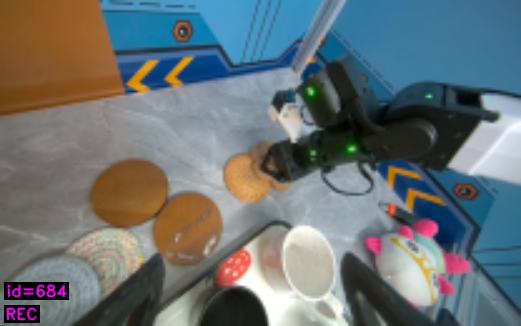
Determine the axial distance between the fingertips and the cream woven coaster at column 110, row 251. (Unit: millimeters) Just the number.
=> 122
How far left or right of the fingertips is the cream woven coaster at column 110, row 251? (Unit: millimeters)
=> 206 to the left
